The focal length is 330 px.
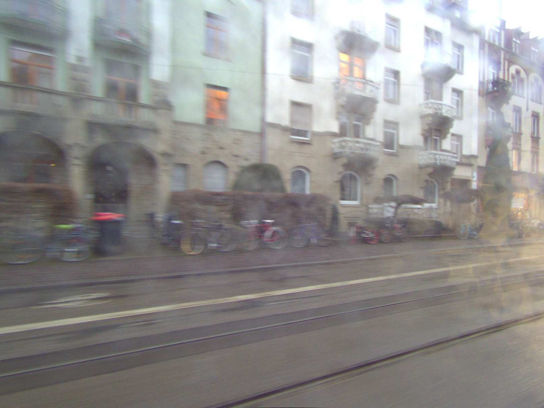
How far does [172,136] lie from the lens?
1611cm

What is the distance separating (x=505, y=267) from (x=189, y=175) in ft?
43.4

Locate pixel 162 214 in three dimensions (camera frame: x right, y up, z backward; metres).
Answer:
(-3.91, -0.36, -12.15)

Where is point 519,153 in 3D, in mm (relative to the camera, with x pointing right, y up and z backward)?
(23639, 4656, -30871)

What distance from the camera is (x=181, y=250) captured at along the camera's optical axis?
35.3 ft

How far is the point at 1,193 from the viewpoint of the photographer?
857cm

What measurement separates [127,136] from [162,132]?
133 cm

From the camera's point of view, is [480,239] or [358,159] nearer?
[480,239]

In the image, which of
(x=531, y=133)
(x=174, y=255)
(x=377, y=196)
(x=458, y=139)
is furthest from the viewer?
(x=531, y=133)

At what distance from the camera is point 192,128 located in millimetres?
16532

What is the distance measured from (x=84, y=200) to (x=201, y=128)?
603 cm

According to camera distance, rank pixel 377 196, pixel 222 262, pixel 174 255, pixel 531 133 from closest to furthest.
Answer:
pixel 174 255, pixel 222 262, pixel 377 196, pixel 531 133

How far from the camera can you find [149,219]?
14324 mm

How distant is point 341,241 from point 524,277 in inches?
258

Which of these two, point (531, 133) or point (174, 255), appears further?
point (531, 133)

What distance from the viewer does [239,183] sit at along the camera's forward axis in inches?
509

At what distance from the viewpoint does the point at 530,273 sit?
7.74m

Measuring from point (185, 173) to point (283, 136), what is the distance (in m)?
5.92

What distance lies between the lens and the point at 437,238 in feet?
50.9

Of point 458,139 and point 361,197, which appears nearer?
point 361,197

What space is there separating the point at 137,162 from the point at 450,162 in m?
21.0

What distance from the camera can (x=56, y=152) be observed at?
1358 cm

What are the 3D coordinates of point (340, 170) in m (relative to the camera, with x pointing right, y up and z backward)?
(4.12, 1.94, -19.86)
